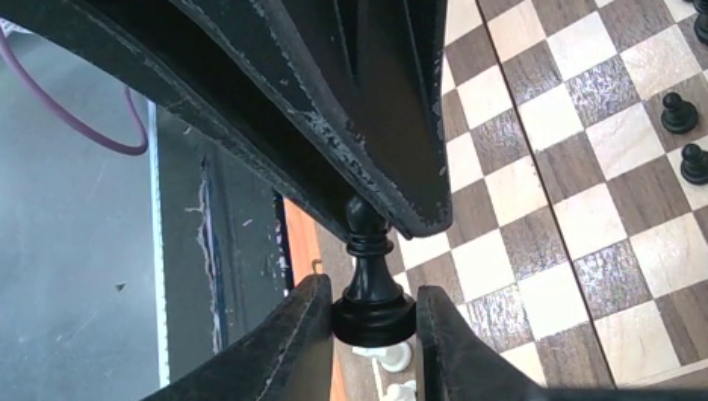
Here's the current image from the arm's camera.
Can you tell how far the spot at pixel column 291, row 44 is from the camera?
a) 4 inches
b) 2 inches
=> a
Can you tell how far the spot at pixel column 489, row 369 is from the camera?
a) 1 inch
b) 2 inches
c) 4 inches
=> c
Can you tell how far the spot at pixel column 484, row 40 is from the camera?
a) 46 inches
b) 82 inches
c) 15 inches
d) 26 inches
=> c
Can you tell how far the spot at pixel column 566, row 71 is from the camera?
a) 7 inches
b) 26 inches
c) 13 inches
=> c
